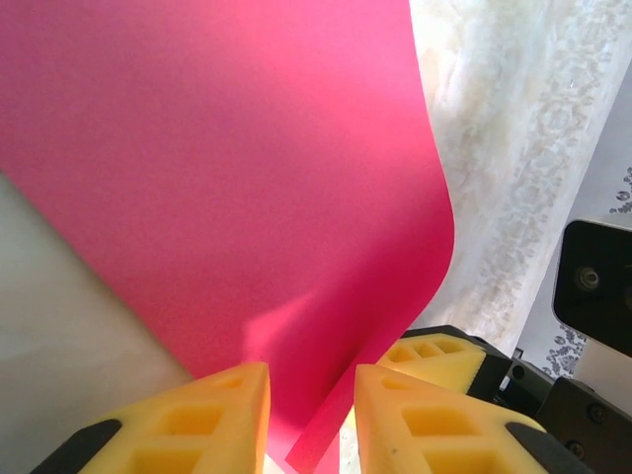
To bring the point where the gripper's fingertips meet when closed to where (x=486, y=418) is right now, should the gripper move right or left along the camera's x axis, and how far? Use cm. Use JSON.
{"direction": "right", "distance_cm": 2.9}

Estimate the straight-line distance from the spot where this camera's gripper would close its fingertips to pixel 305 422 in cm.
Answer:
3.9

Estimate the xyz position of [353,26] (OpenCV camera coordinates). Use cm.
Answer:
(1.0, -5.0, 9.0)

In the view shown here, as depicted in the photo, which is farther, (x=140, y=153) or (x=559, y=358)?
(x=559, y=358)

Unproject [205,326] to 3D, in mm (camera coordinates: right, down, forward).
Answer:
(-23, 19, 86)

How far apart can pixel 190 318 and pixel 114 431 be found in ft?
0.086

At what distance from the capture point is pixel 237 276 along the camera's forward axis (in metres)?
0.088

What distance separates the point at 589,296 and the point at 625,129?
21.79 inches

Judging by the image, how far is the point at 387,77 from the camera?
104 millimetres

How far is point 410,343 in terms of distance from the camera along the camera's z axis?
13.3 cm

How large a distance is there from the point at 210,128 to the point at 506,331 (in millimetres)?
459

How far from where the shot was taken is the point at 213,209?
78 millimetres

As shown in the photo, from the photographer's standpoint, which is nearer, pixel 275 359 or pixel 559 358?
pixel 275 359

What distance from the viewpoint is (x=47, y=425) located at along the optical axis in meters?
0.069

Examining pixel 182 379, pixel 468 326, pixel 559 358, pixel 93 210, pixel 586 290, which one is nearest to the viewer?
pixel 93 210

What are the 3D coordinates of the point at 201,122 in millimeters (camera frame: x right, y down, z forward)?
(-19, -21, 70)

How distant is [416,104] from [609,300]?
8.7 centimetres

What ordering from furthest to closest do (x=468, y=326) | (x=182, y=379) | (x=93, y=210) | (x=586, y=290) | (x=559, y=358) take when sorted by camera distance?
(x=559, y=358) → (x=468, y=326) → (x=586, y=290) → (x=182, y=379) → (x=93, y=210)

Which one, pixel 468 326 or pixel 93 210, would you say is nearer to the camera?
pixel 93 210

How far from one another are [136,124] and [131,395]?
0.180 ft

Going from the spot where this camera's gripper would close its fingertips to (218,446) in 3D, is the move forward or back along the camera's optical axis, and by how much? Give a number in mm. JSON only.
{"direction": "back", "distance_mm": 37}

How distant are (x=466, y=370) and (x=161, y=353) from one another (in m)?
0.101

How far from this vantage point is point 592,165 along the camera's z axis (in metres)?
0.552

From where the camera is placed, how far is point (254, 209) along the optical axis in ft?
0.279

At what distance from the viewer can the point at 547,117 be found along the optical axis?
0.842 feet

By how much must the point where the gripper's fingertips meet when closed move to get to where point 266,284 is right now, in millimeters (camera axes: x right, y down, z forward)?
(-12, -23, 2)

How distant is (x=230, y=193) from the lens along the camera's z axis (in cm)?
7.9
